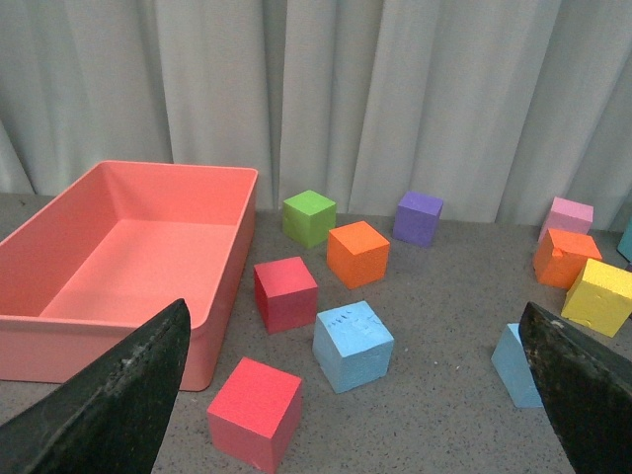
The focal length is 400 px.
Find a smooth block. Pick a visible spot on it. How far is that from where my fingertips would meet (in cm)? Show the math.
Where the fingertips would meet: pixel (355, 314), depth ≈ 10.2 cm
Smooth block: pixel (253, 414), depth ≈ 31.5 cm
Ahead = object depth - fingertip depth = 31.5 - 10.2 = 21.3 cm
Right of the fingertips ≈ -6.0 cm
Down from the fingertips ≈ 11.9 cm
Straight-line distance = √(ahead² + right² + down²) = √(21.3² + (-6.0)² + 11.9²) = 25.1 cm
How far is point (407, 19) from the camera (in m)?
0.530
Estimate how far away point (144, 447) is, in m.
0.079
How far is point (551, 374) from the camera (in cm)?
8.7
